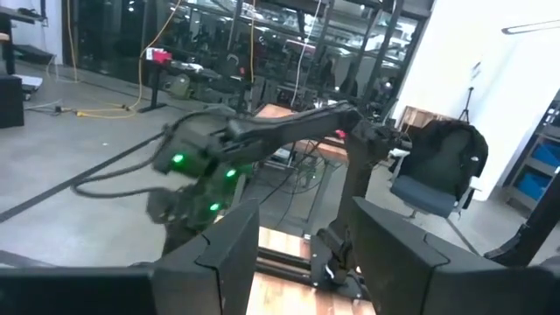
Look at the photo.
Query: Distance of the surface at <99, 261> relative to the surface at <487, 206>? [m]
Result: 4.60 m
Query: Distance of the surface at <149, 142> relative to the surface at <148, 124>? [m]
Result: 0.59 m
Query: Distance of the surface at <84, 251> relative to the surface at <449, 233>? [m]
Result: 3.18 m
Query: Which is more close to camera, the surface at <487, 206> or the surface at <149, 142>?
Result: the surface at <149, 142>
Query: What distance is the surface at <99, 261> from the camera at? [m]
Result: 1.60 m
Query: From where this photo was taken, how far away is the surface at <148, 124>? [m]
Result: 3.67 m
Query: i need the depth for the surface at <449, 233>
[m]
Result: 2.93 m
